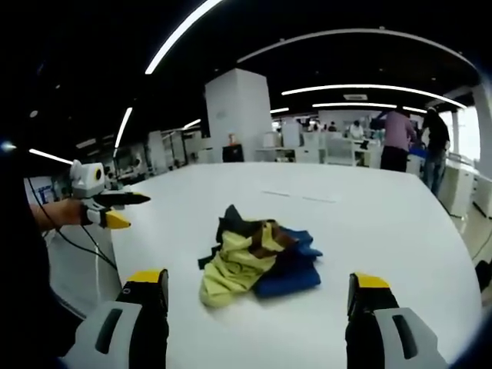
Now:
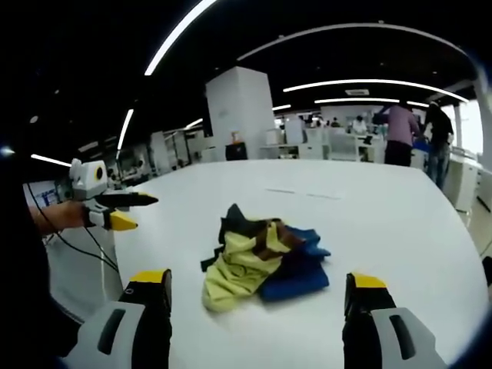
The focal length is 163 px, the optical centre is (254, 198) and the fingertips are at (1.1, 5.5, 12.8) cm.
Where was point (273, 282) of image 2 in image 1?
[267, 279]
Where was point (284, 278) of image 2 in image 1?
[277, 276]
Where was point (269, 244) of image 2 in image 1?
[264, 243]
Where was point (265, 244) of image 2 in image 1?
[261, 243]
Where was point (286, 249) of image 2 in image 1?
[280, 248]
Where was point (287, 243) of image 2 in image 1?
[281, 242]
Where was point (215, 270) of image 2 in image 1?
[212, 267]
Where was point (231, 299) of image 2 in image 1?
[228, 295]
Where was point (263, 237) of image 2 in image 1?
[258, 237]
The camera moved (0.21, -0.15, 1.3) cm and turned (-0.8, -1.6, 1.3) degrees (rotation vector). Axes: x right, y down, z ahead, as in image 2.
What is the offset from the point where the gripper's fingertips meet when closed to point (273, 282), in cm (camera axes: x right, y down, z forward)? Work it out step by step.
Same point in image 1: (267, 279)
Lens distortion: small
Without the rotation = (267, 279) rotated by (0.8, 1.6, -1.3) degrees = (273, 276)
Parallax in y = 276 - 282 = -6 px, too small to triangulate
Depth ≈ 21.1 cm
Right of the camera ≈ 2.7 cm
Down from the camera ≈ 12.1 cm
From the fingertips = (right, down, depth) - fingertips = (2.7, 12.1, 21.1) - (1.1, 5.5, 12.8) = (1.6, 6.6, 8.3) cm
Between the fingers? no
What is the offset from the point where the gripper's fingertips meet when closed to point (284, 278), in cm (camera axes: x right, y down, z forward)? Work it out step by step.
Same point in image 1: (277, 276)
Lens distortion: small
Without the rotation = (277, 276) rotated by (0.8, 1.6, -1.3) degrees = (283, 273)
Parallax in y = 273 - 278 = -5 px, too small to triangulate
Depth ≈ 21.6 cm
Right of the camera ≈ 4.3 cm
Down from the camera ≈ 11.8 cm
From the fingertips = (right, down, depth) - fingertips = (4.3, 11.8, 21.6) - (1.1, 5.5, 12.8) = (3.2, 6.3, 8.8) cm
Between the fingers? no
